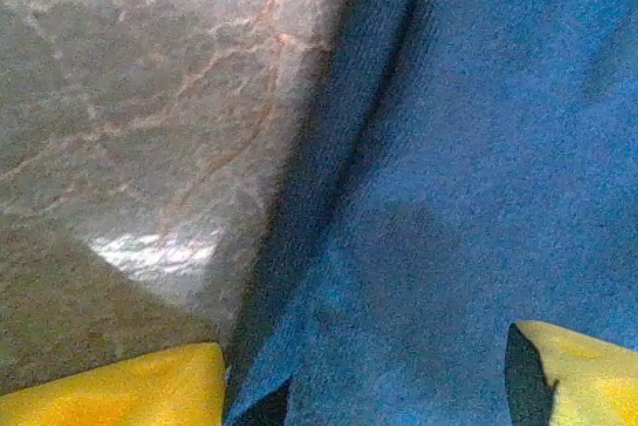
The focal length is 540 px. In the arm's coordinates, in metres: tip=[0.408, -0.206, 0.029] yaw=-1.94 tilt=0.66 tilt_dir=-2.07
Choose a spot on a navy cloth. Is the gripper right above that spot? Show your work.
Navy cloth: pixel (552, 131)
Spot straight below the gripper: (343, 329)
Gap right in the image ≈ 0.056 m
Gap up in the image ≈ 0.022 m
Image right, in the arm's axes = (cos(yaw), sin(yaw)) = (cos(-1.94), sin(-1.94)) = (-0.361, -0.933)
Image up, in the arm's axes = (-sin(yaw), cos(yaw)) = (0.933, -0.361)
Move = gap right · image right + gap up · image up = 0.056 · (-0.361, -0.933) + 0.022 · (0.933, -0.361) = (0.000, -0.060) m
New position = tip + move = (0.408, -0.206) + (0.000, -0.060) = (0.408, -0.266) m
Distance to move = √(0.000² + (-0.060)²) = 0.060 m
Lined up (within 0.02 m)? 0.060 ≥ 0.02, so no
